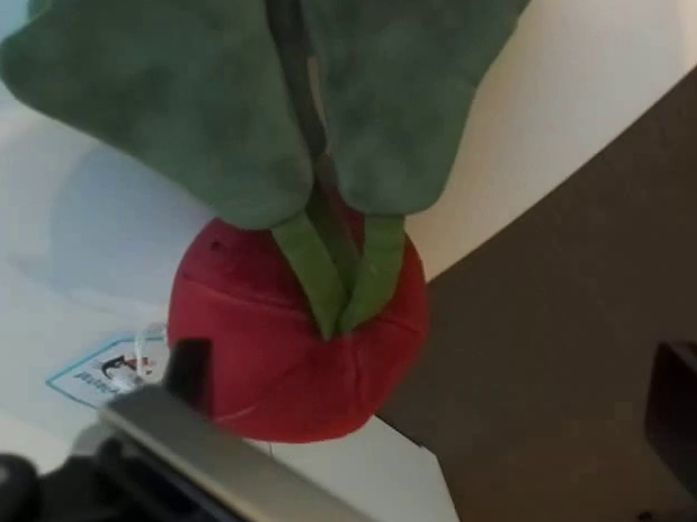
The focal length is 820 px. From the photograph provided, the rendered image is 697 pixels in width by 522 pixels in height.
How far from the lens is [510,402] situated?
252.3 cm

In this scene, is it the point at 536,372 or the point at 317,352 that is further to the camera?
the point at 536,372

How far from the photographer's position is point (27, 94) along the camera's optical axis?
0.19 metres

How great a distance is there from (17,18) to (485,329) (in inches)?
82.72

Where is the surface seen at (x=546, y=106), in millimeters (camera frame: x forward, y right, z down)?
(268, 63, -50)

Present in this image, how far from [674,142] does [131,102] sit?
1.87 m

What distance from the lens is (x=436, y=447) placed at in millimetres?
2617

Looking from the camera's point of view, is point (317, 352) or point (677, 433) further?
point (317, 352)

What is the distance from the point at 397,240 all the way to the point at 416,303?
32 millimetres

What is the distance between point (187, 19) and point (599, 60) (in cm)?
13.5

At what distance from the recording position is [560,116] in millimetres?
273

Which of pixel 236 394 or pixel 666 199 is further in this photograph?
pixel 666 199

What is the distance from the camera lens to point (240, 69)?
196mm

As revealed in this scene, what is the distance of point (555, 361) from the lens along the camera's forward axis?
2.41 m

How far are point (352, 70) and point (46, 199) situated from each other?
0.342ft

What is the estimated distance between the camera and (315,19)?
20.4cm

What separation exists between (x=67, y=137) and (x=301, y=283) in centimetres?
8.1

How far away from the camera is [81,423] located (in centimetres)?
33.3

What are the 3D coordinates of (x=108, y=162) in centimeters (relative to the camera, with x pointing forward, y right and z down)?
(24.0, -7.2, -3.0)

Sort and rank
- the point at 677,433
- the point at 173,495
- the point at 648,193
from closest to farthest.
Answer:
the point at 173,495, the point at 677,433, the point at 648,193

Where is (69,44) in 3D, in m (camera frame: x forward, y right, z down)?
(0.185, -0.065, -0.051)

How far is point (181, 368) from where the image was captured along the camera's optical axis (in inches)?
5.47

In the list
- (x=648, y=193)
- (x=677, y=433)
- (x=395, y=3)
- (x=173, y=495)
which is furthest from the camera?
(x=648, y=193)
